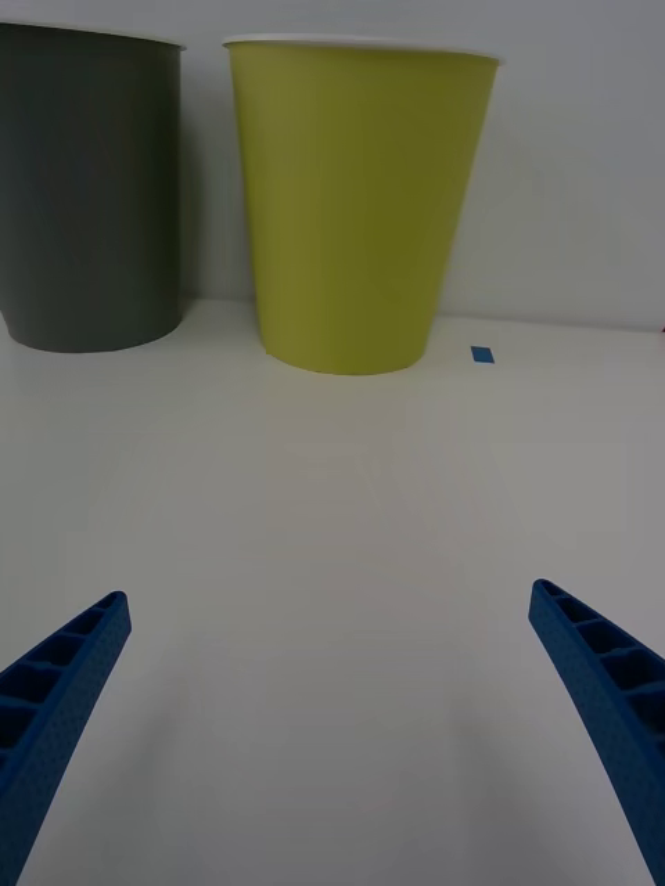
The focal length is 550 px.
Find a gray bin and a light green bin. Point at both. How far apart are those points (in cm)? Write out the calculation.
Gray bin: pixel (90, 193), depth ≈ 40.5 cm
Light green bin: pixel (352, 208), depth ≈ 37.6 cm
Offset across the image ≈ 19.7 cm
Depth offset = 40.5 - 37.6 = 2.9 cm
Distance = √(offset across the image² + depth offset²) = √(19.7² + 2.9²) = 19.9 cm
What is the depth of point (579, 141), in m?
0.503
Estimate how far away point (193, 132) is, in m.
0.515
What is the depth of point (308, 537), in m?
0.287
